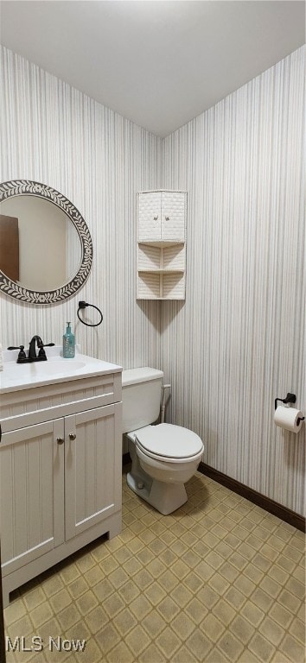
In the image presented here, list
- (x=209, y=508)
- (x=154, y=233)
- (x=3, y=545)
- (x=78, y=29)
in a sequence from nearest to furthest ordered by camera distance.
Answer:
1. (x=3, y=545)
2. (x=78, y=29)
3. (x=209, y=508)
4. (x=154, y=233)

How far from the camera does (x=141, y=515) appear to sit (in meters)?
1.75

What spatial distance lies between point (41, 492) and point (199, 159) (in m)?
2.19

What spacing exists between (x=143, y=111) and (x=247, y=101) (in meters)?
0.69

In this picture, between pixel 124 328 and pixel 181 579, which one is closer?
pixel 181 579

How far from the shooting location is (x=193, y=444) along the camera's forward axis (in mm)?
1723

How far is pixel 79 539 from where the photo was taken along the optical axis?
1.43 meters

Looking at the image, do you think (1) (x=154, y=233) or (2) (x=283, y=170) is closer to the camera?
(2) (x=283, y=170)

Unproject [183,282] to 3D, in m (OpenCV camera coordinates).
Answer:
(0.23, -0.36, 2.21)

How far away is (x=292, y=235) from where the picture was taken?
1.58 meters

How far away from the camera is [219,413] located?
2.04m

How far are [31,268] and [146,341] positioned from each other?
1.02 meters

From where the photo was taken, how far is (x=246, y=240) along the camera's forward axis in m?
1.80

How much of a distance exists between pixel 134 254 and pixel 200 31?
122cm

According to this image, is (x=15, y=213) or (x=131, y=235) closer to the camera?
(x=15, y=213)

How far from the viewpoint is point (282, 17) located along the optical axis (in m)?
1.36

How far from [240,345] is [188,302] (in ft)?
1.75

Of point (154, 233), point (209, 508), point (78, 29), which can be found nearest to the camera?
point (78, 29)

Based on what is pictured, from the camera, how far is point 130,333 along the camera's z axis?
2.24m

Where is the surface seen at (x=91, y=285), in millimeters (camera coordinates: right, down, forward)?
(-406, -304, 1959)

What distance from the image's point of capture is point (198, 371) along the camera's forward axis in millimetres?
2168

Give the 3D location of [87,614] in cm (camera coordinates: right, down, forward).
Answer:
(-26, 113, 119)

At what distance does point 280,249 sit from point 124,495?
178cm
